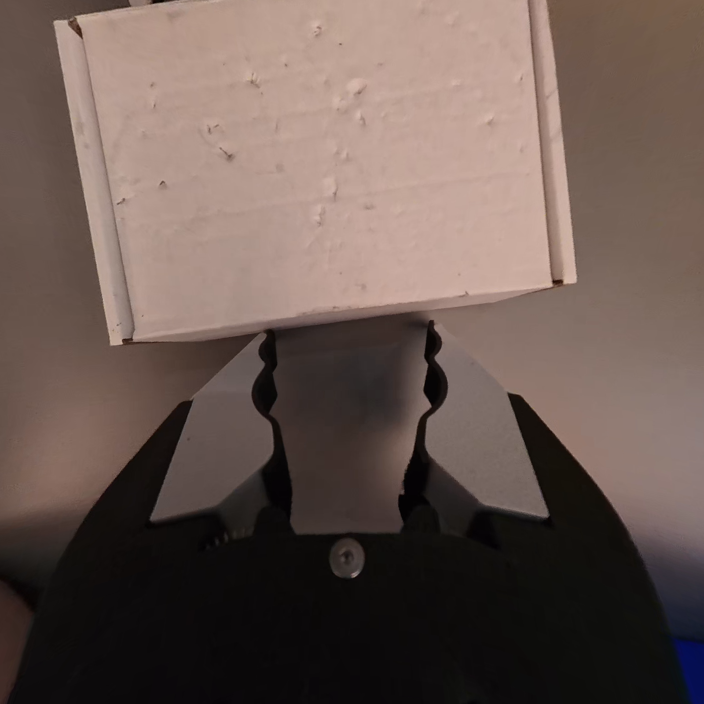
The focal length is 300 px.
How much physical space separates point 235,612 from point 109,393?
15.9 centimetres

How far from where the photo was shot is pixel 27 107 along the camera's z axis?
0.146 m

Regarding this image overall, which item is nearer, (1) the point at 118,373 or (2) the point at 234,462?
(2) the point at 234,462

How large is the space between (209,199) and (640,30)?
0.725 ft

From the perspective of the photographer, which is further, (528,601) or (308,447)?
(308,447)

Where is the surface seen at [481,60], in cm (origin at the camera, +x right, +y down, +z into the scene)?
(4.2, -9.4, 9.5)

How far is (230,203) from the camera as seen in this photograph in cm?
9.9

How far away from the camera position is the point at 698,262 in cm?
15.3

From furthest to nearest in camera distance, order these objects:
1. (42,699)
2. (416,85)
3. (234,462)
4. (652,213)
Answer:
(652,213)
(416,85)
(234,462)
(42,699)

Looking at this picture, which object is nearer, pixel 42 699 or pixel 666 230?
pixel 42 699

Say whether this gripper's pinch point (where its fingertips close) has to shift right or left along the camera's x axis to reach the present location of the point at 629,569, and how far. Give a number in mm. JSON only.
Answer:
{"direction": "right", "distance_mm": 50}

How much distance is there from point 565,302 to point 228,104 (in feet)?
0.564

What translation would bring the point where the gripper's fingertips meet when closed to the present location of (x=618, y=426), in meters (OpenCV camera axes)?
(0.145, 0.053, 0.006)

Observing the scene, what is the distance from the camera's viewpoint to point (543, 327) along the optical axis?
155mm

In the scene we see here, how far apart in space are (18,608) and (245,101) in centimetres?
27.1

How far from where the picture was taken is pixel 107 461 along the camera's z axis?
6.26 inches

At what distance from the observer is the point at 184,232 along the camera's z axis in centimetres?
10.0

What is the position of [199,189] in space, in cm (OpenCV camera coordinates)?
(-5.1, -5.5, 9.9)

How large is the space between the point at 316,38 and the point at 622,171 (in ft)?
0.518

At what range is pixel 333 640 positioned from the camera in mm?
41

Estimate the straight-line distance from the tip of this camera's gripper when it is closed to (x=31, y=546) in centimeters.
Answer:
21.1

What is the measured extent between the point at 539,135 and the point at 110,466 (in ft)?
0.795

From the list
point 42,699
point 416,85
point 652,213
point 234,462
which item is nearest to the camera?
point 42,699

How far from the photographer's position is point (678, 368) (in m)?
0.157

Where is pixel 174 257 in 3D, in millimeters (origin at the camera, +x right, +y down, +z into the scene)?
(-60, -32, 101)

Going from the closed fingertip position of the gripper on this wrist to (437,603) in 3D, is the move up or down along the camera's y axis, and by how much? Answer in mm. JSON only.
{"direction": "down", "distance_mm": 51}

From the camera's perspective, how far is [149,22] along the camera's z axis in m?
0.095
